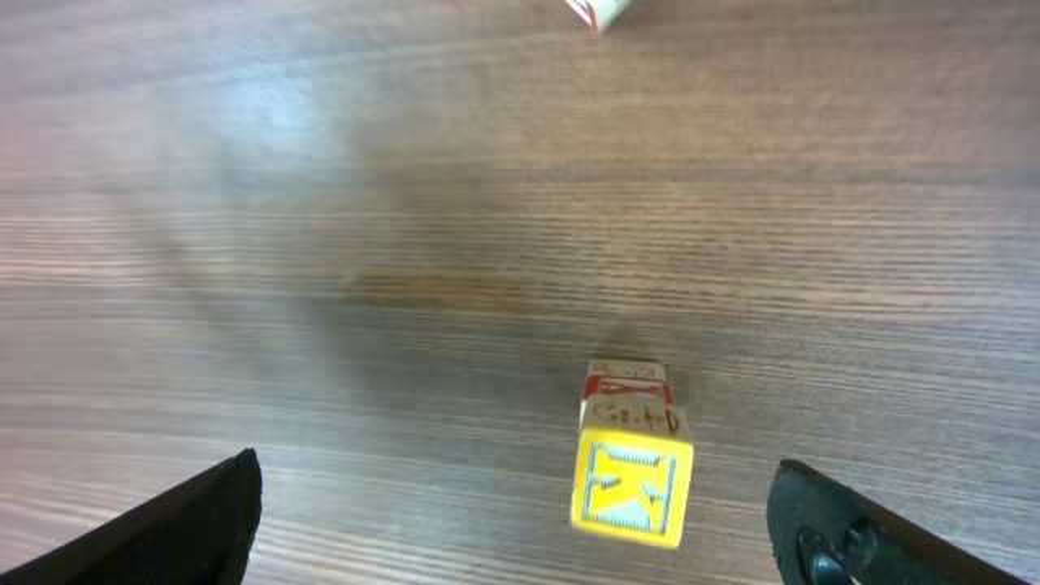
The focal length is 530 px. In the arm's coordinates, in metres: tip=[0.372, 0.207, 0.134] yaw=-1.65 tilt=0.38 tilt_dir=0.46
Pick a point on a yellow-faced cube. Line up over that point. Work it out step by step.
Yellow-faced cube: pixel (634, 468)
Spot straight below the gripper: (580, 337)
Gap right in the image: about 0.022 m
Gap up in the image: about -0.016 m
Image right, in the arm's axes = (cos(yaw), sin(yaw)) = (cos(-1.65), sin(-1.65)) = (-0.079, -0.997)
Image up, in the arm's axes = (-sin(yaw), cos(yaw)) = (0.997, -0.079)
Move = gap right * image right + gap up * image up = 0.022 * (-0.079, -0.997) + (-0.016) * (0.997, -0.079) = (-0.018, -0.021) m
Target = tip + move = (0.372, 0.207) + (-0.018, -0.021) = (0.354, 0.186) m
Distance to move = sqrt((-0.018)^2 + (-0.021)^2) = 0.028 m
Already lined up (within 0.02 m)? 0.028 >= 0.02, so no
